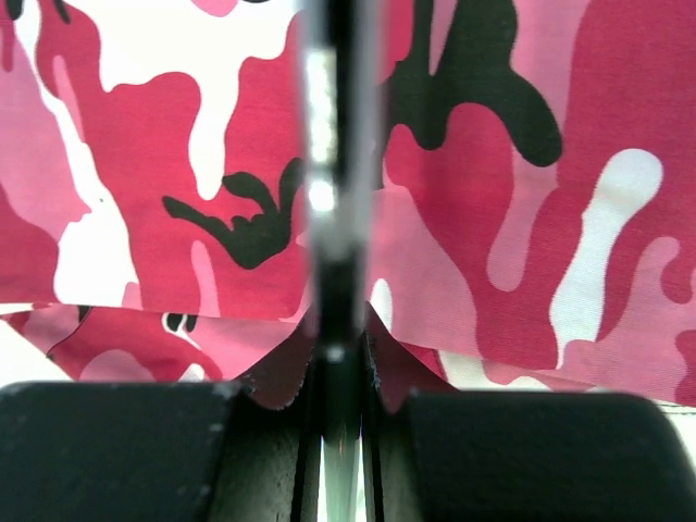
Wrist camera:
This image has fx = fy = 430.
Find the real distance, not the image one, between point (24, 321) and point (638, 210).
Estimated: 0.375 m.
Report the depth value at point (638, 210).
Estimated at 0.147 m.
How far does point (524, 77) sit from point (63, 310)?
Roughly 0.319 m.
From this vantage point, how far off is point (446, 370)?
Somewhere near 0.189 m.
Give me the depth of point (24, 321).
Maybe 0.303 m.
